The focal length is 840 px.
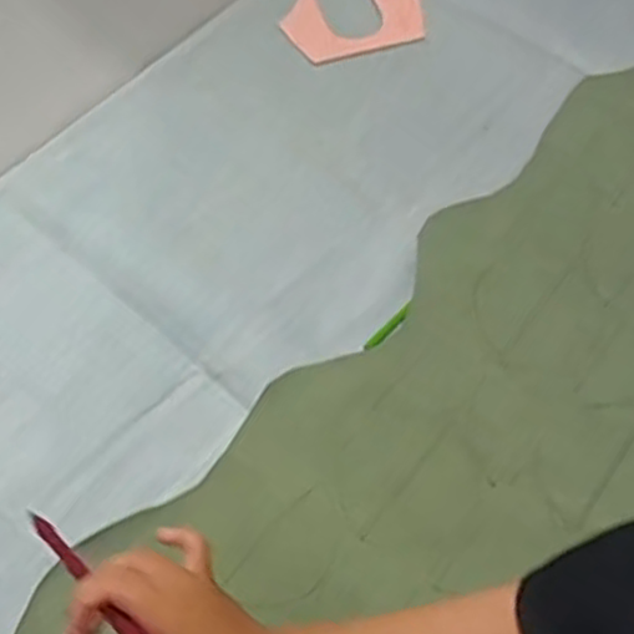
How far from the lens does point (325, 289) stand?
0.725 meters

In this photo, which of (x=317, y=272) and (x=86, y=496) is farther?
(x=317, y=272)

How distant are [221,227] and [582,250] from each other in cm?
32.0

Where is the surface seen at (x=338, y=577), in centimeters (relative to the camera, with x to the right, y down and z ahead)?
(1.5, 18.6, 59.2)

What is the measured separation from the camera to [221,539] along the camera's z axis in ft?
1.953

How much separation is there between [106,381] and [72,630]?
0.854 ft

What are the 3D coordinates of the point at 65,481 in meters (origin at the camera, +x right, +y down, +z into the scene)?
(-0.199, 0.130, 0.654)

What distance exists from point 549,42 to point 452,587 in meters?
0.574

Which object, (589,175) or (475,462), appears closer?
(475,462)

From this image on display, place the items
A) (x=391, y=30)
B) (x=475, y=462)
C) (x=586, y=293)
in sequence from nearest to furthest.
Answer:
(x=475, y=462), (x=586, y=293), (x=391, y=30)

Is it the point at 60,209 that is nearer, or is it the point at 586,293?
the point at 586,293

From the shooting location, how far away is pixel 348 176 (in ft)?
2.575

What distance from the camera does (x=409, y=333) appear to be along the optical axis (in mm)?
692

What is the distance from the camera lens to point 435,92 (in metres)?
0.836

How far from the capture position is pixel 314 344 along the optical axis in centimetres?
69.8

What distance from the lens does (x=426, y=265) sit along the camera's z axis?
72.8cm

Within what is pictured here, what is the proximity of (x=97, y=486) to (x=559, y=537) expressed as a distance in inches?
13.85

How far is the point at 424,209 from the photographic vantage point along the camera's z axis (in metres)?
0.771

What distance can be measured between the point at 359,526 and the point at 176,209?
1.130 ft

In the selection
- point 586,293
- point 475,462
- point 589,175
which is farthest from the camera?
point 589,175

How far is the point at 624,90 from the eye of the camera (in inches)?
32.75

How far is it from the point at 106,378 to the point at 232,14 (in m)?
0.454

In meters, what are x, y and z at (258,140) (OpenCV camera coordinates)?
(-0.057, -0.170, 0.816)
